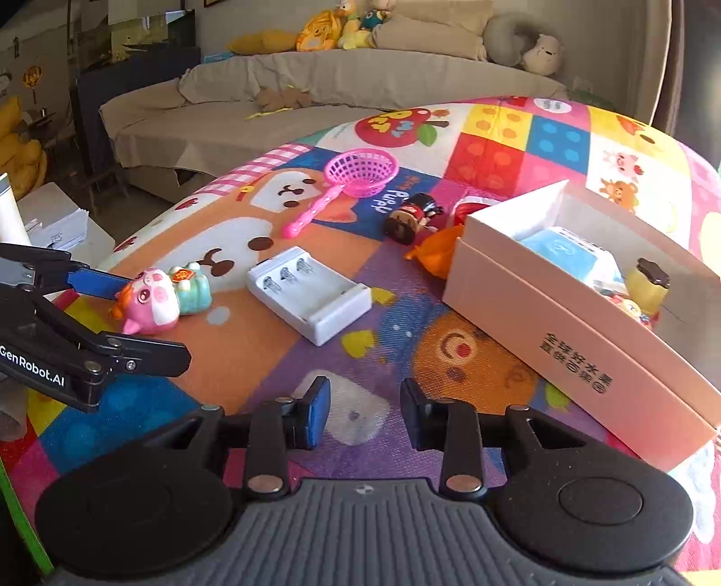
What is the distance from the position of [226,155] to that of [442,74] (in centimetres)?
82.7

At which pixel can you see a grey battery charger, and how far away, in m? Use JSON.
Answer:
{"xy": [311, 293], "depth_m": 0.219}

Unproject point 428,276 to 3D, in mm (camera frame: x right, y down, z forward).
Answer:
(50, -22, 259)

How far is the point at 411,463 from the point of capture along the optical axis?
0.148 metres

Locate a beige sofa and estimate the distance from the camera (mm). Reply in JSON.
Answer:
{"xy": [316, 90], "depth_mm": 1316}

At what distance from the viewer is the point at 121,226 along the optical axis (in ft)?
4.381

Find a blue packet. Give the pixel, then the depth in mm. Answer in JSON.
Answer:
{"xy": [568, 257], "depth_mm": 207}

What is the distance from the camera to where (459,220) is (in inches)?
12.28

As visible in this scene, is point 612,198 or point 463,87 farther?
point 463,87

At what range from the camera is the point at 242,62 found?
143.0 cm

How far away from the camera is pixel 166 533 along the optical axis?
0.122 ft

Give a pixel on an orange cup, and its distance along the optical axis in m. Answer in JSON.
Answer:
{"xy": [440, 255], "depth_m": 0.245}

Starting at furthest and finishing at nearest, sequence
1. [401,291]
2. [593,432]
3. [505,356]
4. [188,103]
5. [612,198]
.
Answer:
[188,103] → [612,198] → [401,291] → [505,356] → [593,432]

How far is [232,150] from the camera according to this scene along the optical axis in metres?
0.932

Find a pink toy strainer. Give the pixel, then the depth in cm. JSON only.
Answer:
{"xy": [361, 174], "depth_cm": 38.5}

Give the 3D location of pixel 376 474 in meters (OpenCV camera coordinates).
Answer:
(0.005, 0.080, 0.143)

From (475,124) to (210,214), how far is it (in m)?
0.398

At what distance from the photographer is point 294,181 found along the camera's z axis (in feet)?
1.281

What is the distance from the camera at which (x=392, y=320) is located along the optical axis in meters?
0.221

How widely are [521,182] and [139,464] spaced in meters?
0.485

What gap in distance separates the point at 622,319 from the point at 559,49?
1321mm

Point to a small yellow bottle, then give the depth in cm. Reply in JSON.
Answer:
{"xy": [649, 284], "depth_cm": 20.9}

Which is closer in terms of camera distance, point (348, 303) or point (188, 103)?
point (348, 303)
